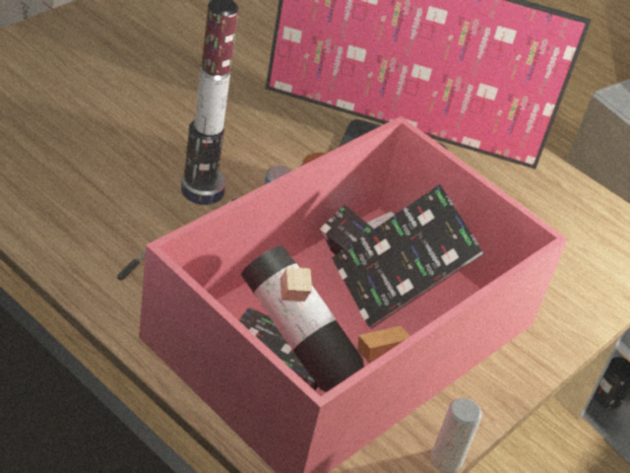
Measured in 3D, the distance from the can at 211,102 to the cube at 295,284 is 0.4 meters.
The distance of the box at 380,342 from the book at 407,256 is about 0.2 meters.
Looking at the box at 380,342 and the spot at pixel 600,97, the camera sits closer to the box at 380,342.
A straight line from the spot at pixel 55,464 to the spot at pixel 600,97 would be 1.6 meters long.
